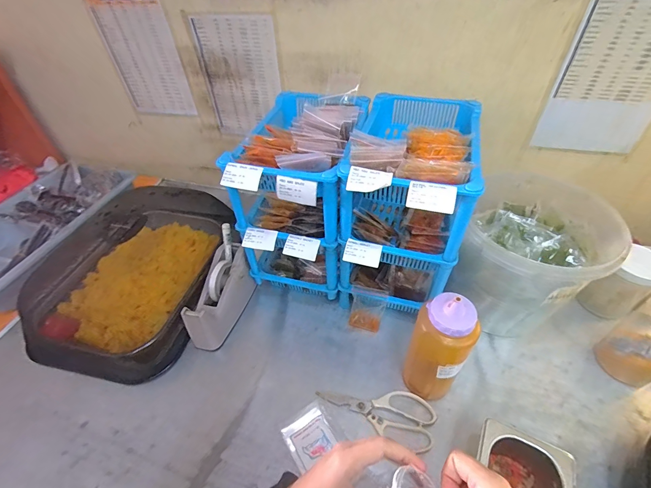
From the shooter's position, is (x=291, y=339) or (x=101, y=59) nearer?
(x=291, y=339)

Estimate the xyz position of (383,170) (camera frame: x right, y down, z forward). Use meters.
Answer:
(0.082, -0.104, 0.455)

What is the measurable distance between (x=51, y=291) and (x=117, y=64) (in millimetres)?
637

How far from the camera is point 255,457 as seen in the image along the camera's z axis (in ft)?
1.714

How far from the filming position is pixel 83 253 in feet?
2.444

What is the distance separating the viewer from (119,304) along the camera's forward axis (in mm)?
672

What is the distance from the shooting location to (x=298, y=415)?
21.54 inches

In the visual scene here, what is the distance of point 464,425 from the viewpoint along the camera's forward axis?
1.763ft

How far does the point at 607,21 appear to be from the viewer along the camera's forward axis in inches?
23.23

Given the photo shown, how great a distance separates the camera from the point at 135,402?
57.7 centimetres

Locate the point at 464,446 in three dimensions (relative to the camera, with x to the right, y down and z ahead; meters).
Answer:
(0.222, 0.323, 0.516)

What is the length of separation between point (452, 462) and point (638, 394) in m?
0.518

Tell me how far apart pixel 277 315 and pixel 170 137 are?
703mm

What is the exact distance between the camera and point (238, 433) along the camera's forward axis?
1.763 feet

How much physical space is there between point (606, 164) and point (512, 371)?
1.829ft

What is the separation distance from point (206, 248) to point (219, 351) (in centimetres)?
25.6

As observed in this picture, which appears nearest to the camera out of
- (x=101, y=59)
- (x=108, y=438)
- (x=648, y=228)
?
(x=108, y=438)

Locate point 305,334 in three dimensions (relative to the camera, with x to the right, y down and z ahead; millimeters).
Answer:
(-41, 186, 663)

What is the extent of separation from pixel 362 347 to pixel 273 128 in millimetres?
448

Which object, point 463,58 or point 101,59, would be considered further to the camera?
point 101,59

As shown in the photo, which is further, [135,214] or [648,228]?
[648,228]

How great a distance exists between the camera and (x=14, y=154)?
3.814ft

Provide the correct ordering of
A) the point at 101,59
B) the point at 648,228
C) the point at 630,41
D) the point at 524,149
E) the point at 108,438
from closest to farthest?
the point at 108,438 → the point at 630,41 → the point at 524,149 → the point at 648,228 → the point at 101,59
